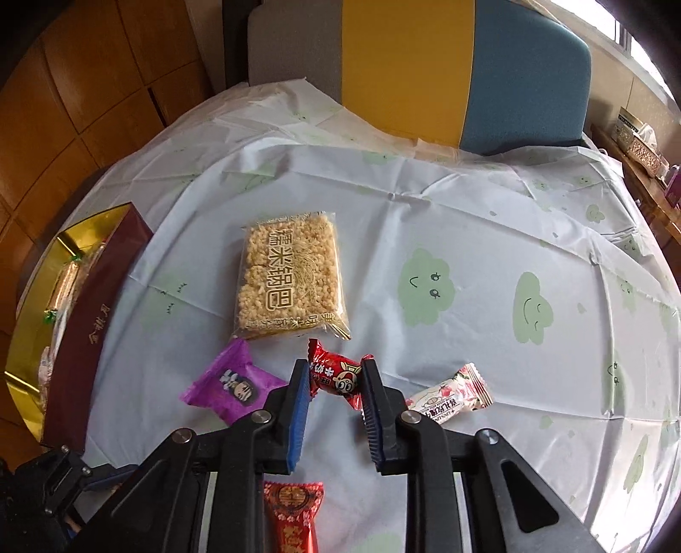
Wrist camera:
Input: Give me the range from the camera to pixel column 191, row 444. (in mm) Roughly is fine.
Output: ~61 mm
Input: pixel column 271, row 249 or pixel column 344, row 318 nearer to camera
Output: Pixel column 344, row 318
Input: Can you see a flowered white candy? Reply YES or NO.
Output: YES
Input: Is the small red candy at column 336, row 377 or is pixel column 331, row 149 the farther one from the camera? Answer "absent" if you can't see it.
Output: Pixel column 331, row 149
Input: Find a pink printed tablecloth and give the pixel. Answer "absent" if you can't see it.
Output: absent
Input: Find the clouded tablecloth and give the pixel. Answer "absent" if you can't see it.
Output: column 490, row 238
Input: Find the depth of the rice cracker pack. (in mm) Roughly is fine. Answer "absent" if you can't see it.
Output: ~179 mm
